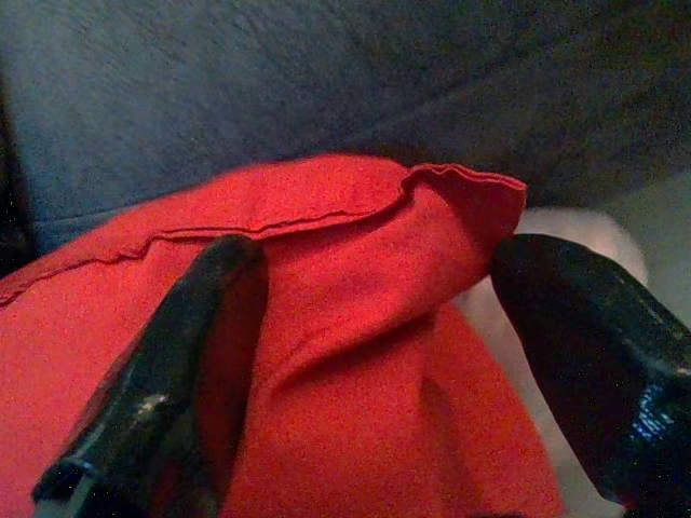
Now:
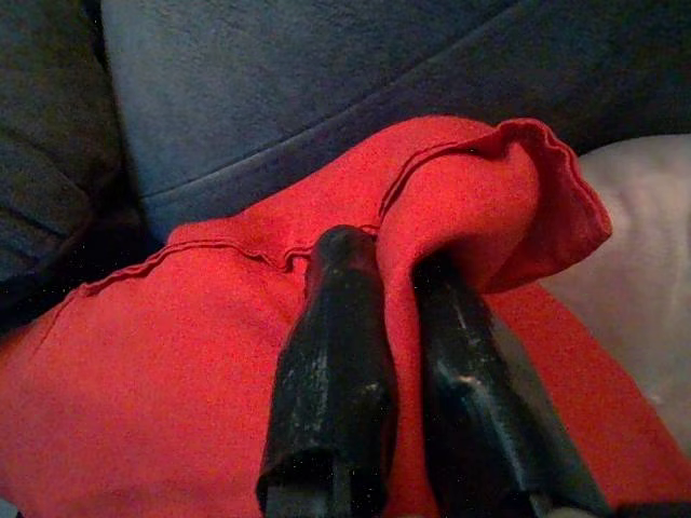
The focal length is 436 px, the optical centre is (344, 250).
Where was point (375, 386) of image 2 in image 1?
on the gripper
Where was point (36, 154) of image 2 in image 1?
out of view
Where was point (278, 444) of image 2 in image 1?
on the gripper
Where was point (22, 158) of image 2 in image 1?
out of view
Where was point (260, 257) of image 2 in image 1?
moved
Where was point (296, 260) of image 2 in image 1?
moved
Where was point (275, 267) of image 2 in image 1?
moved
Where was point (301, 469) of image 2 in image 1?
on the gripper
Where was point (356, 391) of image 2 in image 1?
on the gripper
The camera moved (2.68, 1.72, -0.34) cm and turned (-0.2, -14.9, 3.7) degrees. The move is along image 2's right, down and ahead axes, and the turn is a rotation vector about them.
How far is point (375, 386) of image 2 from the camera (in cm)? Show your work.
Same point in image 1: it moves with the camera, so can't triangulate
Depth ≈ 5.5 cm
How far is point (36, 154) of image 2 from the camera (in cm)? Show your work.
Same point in image 1: out of view, so can't triangulate
Depth ≈ 19.0 cm
